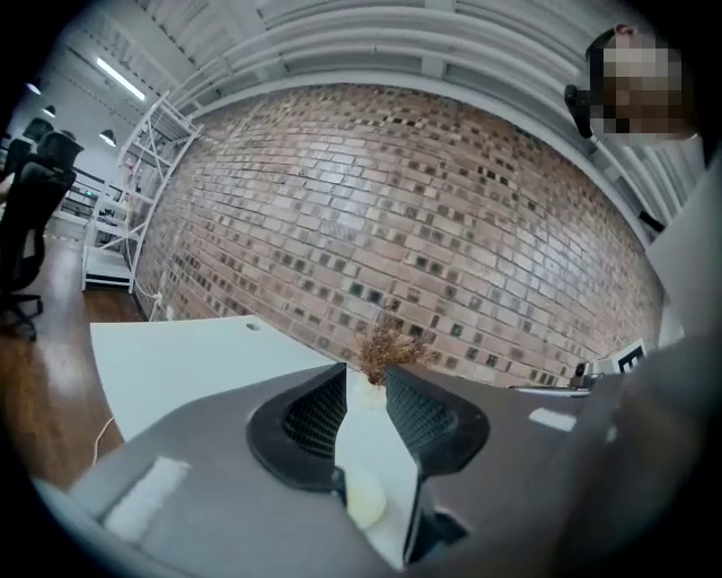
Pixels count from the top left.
point (221,285) depth (from camera) (centimeters) ... 73
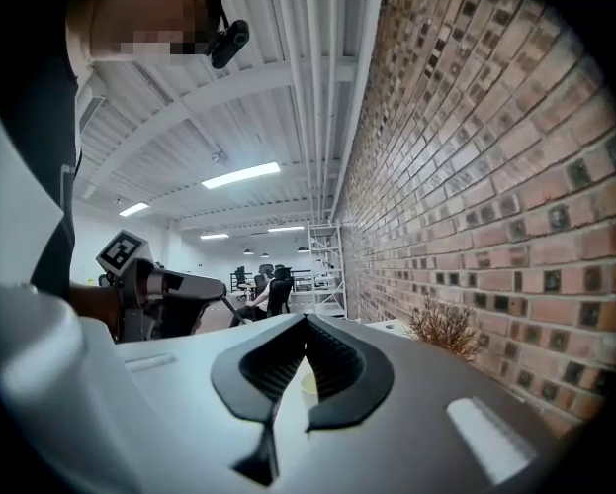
point (273,371) depth (from camera) (centimeters) ... 7
